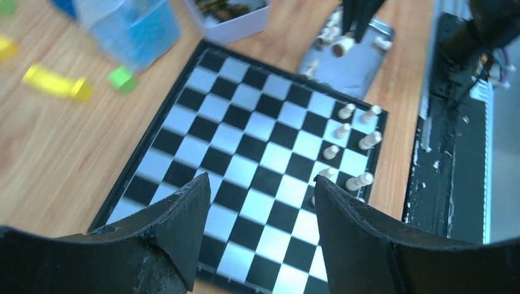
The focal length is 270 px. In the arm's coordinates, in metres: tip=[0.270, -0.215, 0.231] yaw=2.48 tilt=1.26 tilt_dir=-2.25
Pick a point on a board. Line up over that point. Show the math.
Board: pixel (246, 122)
Where the gripper would land: (253, 219)
Gap right in the image ≈ -0.013 m
Gap up in the image ≈ 0.134 m
Image right, in the arm's axes = (cos(yaw), sin(yaw)) = (cos(2.48), sin(2.48)) = (-0.789, 0.614)
Image up, in the arm's axes = (-sin(yaw), cos(yaw)) = (-0.614, -0.789)
Move = gap right × image right + gap up × image up = -0.013 × (-0.789, 0.614) + 0.134 × (-0.614, -0.789) = (-0.072, -0.114) m
New position = tip + move = (0.270, -0.215) + (-0.072, -0.114) = (0.198, -0.329) m
Distance to move = √((-0.072)² + (-0.114)²) = 0.135 m
Lined up already (within 0.02 m)? 0.135 ≥ 0.02, so no
